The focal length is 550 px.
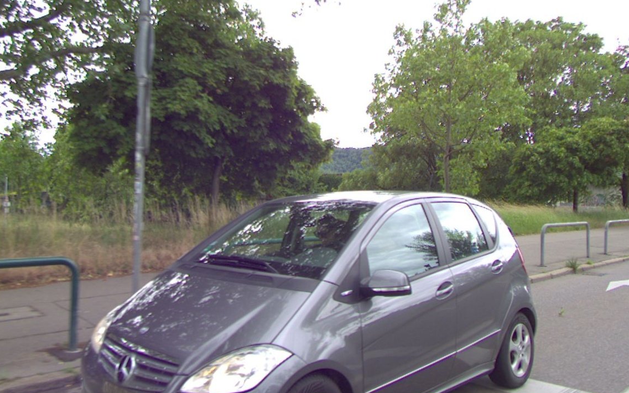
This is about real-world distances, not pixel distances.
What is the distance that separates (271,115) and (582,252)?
8.91 m

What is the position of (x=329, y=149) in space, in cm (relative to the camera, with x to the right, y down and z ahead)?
(33, -106, 1306)

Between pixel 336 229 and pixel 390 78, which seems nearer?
pixel 336 229

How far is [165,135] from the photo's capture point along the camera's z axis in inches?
383

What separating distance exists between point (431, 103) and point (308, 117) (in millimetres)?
9317

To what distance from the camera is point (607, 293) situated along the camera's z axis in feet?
31.1

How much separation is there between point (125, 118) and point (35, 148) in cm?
554

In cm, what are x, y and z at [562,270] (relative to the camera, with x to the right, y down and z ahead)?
(495, 143, 1201)

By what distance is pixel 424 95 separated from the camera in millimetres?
25341

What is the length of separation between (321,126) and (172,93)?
5606mm

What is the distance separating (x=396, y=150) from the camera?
36.0m

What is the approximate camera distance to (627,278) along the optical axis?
37.7ft

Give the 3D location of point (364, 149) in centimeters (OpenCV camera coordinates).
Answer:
(328, -307, 3804)

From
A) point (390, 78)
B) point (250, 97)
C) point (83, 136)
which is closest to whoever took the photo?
point (83, 136)

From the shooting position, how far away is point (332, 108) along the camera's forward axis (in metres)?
11.5

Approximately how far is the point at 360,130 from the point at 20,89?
91.6 feet

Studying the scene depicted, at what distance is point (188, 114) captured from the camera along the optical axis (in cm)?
976

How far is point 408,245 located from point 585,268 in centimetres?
989

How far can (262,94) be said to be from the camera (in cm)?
1062

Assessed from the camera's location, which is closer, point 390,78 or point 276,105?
point 276,105

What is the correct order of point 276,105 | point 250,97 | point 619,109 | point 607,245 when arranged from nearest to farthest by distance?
point 250,97 < point 276,105 < point 607,245 < point 619,109

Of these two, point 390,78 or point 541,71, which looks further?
point 541,71

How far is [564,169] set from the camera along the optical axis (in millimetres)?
28915
